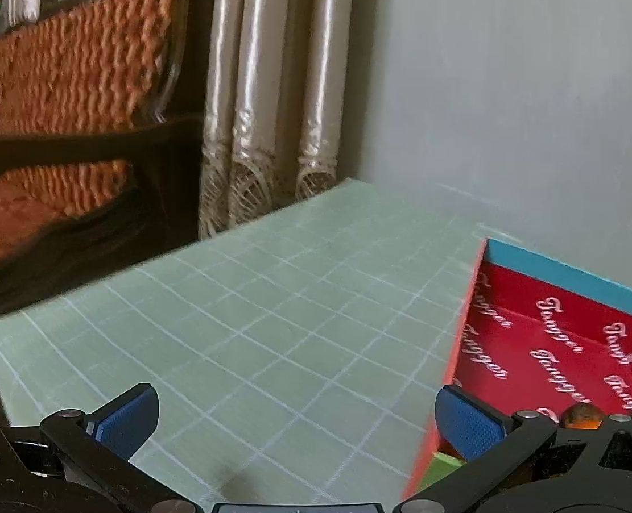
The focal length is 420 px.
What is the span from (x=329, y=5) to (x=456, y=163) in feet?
0.989

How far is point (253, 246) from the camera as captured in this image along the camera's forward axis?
0.395 m

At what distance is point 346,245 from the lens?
424mm

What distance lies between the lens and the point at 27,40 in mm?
1035

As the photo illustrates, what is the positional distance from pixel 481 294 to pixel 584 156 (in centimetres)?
31.8

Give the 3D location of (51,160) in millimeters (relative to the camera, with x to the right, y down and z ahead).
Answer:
(-351, -135, 480)

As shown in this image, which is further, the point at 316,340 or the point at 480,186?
the point at 480,186

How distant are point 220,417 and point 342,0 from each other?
585 mm

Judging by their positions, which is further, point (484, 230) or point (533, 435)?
point (484, 230)

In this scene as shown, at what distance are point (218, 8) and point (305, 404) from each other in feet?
1.866

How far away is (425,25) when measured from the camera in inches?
22.06

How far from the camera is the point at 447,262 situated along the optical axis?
41.6cm

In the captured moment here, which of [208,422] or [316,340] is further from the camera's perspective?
[316,340]

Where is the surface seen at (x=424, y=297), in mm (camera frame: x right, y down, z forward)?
(91, 34, 348)

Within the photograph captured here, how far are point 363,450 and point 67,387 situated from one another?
16.9 centimetres

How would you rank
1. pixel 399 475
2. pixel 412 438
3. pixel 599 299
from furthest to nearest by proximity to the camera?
pixel 599 299 → pixel 412 438 → pixel 399 475

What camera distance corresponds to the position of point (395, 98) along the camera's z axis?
24.72 inches

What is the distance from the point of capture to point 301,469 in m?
0.184

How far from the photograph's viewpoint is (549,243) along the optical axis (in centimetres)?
54.9

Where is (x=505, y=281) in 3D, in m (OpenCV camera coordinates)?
(0.159, 0.019, 0.332)

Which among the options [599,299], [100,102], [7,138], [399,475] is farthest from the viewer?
[100,102]

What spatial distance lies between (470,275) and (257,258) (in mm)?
205

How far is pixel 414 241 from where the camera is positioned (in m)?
0.455
